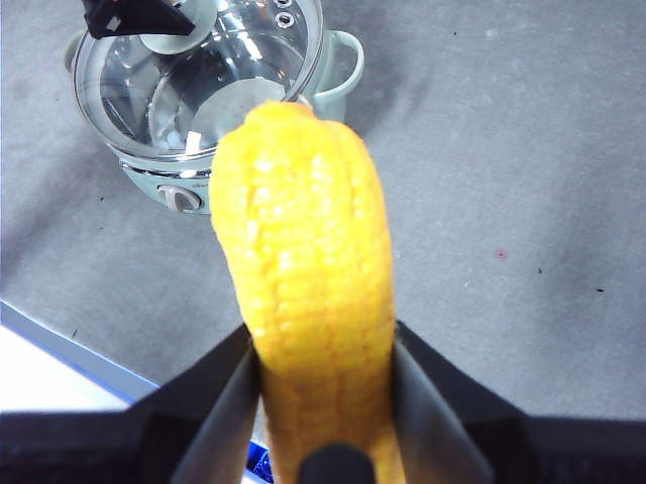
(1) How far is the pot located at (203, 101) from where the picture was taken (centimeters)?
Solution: about 53.7 centimeters
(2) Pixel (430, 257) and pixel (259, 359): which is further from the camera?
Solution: pixel (430, 257)
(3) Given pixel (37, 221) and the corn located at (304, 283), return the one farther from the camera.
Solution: pixel (37, 221)
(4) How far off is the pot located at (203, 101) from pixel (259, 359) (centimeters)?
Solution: about 48.7 centimeters
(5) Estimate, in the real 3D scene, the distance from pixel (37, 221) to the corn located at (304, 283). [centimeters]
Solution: about 56.3 centimeters
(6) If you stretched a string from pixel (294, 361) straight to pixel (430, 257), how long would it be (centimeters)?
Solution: about 36.8 centimeters
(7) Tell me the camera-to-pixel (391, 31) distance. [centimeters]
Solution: about 55.2 centimeters
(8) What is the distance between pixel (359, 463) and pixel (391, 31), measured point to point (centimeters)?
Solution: about 55.4 centimeters
